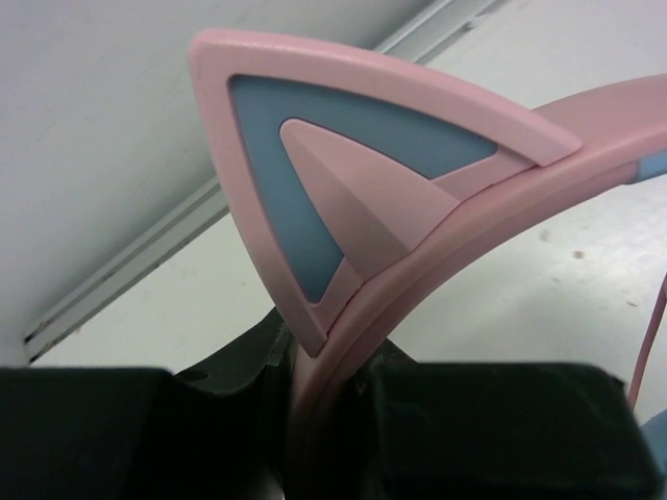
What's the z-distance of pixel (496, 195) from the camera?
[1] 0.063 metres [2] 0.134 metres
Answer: [1] 0.063 metres
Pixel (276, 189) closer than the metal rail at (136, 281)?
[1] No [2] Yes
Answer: [2] Yes
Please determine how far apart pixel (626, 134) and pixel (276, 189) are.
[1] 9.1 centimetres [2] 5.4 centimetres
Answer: [2] 5.4 centimetres
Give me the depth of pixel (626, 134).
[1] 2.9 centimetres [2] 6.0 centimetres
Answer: [2] 6.0 centimetres
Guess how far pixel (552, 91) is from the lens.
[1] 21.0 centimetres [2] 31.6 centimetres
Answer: [2] 31.6 centimetres
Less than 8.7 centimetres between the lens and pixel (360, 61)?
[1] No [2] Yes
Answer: [2] Yes
